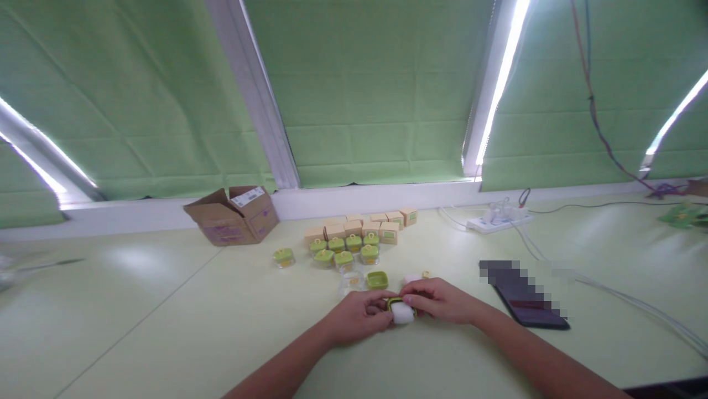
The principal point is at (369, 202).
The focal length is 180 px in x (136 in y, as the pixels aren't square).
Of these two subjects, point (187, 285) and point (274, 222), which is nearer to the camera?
point (187, 285)

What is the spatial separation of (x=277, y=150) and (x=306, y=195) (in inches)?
9.43

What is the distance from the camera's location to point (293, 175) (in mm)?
718

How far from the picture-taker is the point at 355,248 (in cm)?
49.4

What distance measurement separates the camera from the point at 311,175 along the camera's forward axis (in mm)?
721

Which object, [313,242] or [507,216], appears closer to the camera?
[313,242]

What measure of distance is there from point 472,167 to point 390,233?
554mm

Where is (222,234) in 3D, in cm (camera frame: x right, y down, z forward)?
(-45.8, 13.4, 56.3)

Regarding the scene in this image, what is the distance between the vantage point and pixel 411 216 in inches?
24.37

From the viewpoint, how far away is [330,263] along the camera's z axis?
0.44 m

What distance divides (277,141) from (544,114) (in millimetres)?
954

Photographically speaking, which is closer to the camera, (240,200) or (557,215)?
(240,200)

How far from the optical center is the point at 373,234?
508mm

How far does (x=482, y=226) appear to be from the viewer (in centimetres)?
57.8

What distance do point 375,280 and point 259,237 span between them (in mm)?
438

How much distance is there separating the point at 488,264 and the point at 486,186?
0.46 meters

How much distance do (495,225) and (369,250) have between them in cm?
42.8

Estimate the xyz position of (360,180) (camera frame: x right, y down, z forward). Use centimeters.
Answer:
(-3.7, -12.2, 76.1)

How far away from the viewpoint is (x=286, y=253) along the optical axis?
0.47m

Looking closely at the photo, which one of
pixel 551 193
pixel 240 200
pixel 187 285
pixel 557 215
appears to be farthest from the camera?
pixel 551 193

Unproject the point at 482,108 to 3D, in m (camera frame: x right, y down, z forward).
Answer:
(0.410, -0.446, 0.649)

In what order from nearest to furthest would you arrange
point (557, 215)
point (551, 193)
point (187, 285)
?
1. point (187, 285)
2. point (557, 215)
3. point (551, 193)

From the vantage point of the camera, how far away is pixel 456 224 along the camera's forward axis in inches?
24.91
